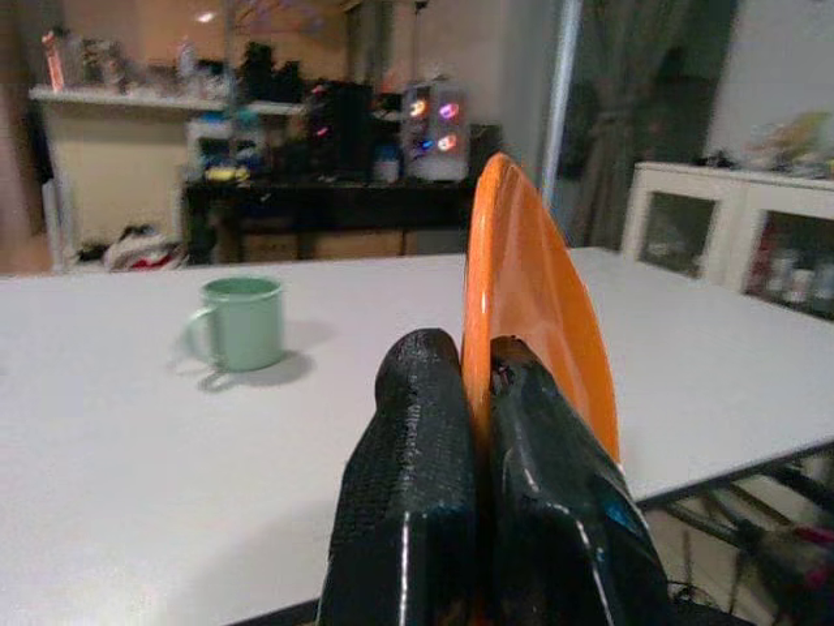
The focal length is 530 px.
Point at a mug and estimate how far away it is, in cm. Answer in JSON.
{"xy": [241, 313], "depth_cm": 50.0}
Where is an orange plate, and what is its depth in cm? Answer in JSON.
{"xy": [525, 290], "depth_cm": 18.5}
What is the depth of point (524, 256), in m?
0.18
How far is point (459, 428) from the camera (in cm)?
6.7
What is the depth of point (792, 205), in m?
1.17
